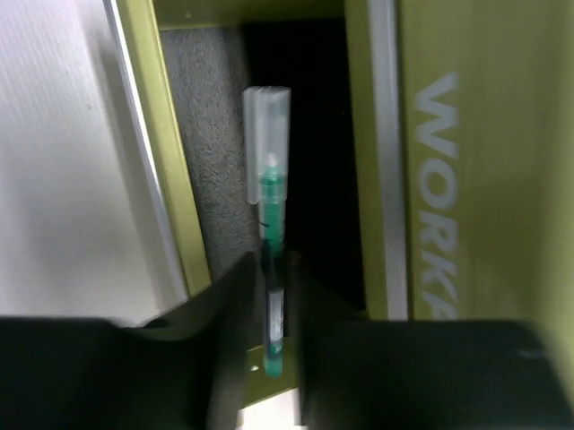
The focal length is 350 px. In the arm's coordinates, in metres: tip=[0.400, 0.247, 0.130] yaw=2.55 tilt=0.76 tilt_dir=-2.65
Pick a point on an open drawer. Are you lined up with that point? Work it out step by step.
Open drawer: pixel (166, 161)
Spot straight below the gripper: (272, 259)
Gap right in the image: about -0.036 m
Gap up in the image: about 0.040 m
Image right, in the arm's axes = (cos(yaw), sin(yaw)) = (cos(2.55), sin(2.55)) = (-0.830, 0.558)
Image up, in the arm's axes = (-sin(yaw), cos(yaw)) = (-0.558, -0.830)
Move = gap right * image right + gap up * image up = -0.036 * (-0.830, 0.558) + 0.040 * (-0.558, -0.830) = (0.008, -0.053) m
Goal = tip + move = (0.400, 0.247) + (0.008, -0.053) = (0.408, 0.194) m
Distance to move = sqrt(0.008^2 + (-0.053)^2) = 0.054 m
Lined up (within 0.02 m)? 0.054 >= 0.02, so no
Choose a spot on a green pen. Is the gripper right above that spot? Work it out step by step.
Green pen: pixel (272, 192)
Spot straight below the gripper: (272, 259)
Gap right in the image: about -0.002 m
Gap up in the image: about 0.030 m
Image right, in the arm's axes = (cos(yaw), sin(yaw)) = (cos(2.55), sin(2.55)) = (-0.830, 0.558)
Image up, in the arm's axes = (-sin(yaw), cos(yaw)) = (-0.558, -0.830)
Move = gap right * image right + gap up * image up = -0.002 * (-0.830, 0.558) + 0.030 * (-0.558, -0.830) = (-0.015, -0.026) m
Goal = tip + move = (0.400, 0.247) + (-0.015, -0.026) = (0.385, 0.221) m
Distance to move = sqrt((-0.015)^2 + (-0.026)^2) = 0.030 m
Lined up (within 0.02 m)? 0.030 >= 0.02, so no
